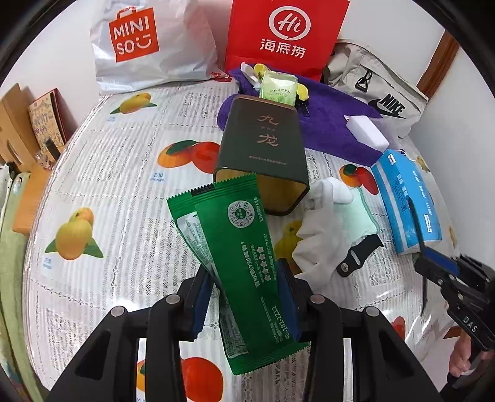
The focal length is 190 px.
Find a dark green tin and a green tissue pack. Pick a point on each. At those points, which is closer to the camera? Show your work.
Dark green tin: pixel (263, 148), depth ≈ 15.2 cm
Green tissue pack: pixel (278, 87), depth ≈ 23.6 cm
Compare the depths: 15.2 < 23.6
Answer: dark green tin
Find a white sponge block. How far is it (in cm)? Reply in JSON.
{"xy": [368, 131], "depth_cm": 26.7}
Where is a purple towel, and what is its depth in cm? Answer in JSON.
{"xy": [334, 124], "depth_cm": 30.2}
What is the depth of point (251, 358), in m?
0.09
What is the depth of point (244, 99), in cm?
18.6
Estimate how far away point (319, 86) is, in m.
0.33
